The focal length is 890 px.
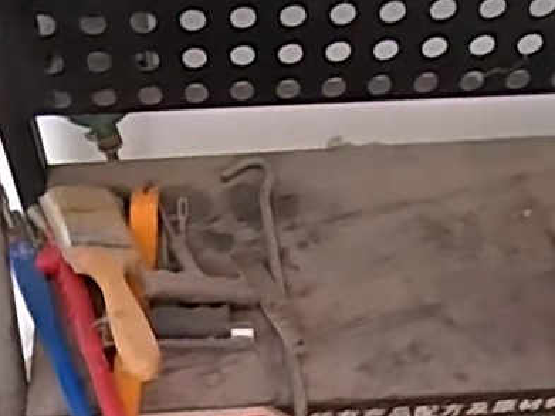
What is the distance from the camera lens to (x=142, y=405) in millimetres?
560

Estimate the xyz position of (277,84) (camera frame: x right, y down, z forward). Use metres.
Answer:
(0.000, -0.084, 0.608)

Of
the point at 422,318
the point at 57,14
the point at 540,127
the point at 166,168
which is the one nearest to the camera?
the point at 57,14

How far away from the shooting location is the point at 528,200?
67.5 centimetres

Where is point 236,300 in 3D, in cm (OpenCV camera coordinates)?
(-2.7, 6.1, 58.9)

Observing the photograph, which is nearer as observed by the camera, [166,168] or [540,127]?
[166,168]

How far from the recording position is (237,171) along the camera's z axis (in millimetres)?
671

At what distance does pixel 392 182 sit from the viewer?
70.3 cm

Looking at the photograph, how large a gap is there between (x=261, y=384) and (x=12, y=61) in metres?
0.26

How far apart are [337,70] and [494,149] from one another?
0.519 feet

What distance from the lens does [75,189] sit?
25.08 inches

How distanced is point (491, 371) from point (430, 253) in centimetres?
9.5

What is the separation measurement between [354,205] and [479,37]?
164 mm

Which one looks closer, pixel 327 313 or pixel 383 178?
pixel 327 313

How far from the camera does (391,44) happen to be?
58.9 cm

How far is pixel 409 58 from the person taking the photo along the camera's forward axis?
0.60 m

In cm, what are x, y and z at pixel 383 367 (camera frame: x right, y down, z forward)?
(6.9, 10.3, 58.4)

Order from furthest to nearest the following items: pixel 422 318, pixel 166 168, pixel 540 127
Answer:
pixel 540 127
pixel 166 168
pixel 422 318

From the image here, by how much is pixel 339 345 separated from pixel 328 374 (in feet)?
0.09

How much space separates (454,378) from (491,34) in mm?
223

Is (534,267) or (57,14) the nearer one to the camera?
(57,14)

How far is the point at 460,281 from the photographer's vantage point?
62.1cm

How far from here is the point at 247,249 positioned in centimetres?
63.3
